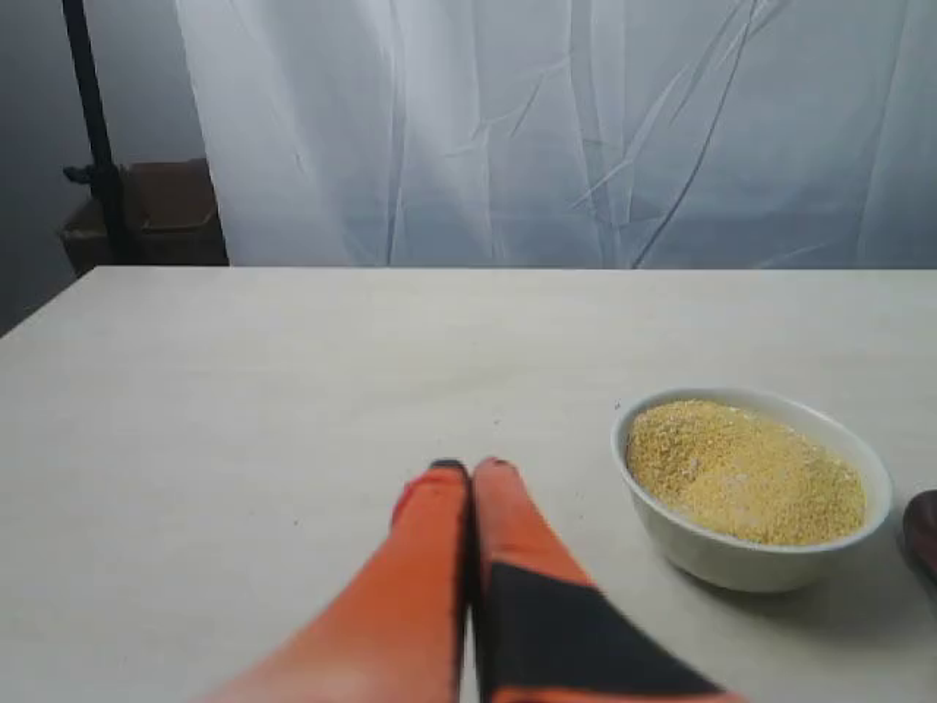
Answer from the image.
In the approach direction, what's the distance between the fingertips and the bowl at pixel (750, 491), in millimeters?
Along the gripper's pointing direction, the bowl at pixel (750, 491) lies ahead of the fingertips by 190 millimeters.
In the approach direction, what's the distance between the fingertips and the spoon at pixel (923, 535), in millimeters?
Along the gripper's pointing direction, the spoon at pixel (923, 535) lies ahead of the fingertips by 198 millimeters.
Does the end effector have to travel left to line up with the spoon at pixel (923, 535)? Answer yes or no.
no
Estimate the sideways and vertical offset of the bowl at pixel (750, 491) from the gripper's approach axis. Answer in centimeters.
The in-plane displacement from the gripper axis to the bowl at pixel (750, 491) amounts to 13.2 centimeters right and 12.4 centimeters down.
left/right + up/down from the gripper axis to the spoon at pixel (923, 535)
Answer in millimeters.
To center the spoon at pixel (923, 535) on the tool axis, the gripper moves 223 millimeters right and 154 millimeters down.
